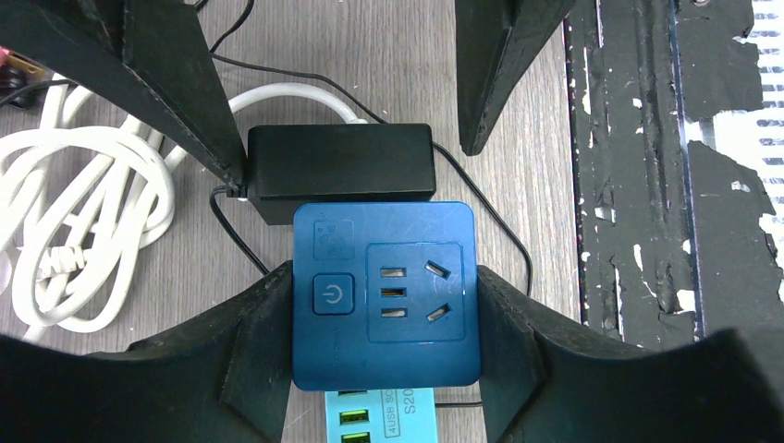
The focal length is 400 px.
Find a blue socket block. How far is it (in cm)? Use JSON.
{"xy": [385, 254], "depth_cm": 12.7}
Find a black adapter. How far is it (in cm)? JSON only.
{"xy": [314, 161], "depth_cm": 14.7}
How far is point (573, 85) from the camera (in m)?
0.231
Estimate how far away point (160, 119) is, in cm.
11.1
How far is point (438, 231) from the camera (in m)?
0.130
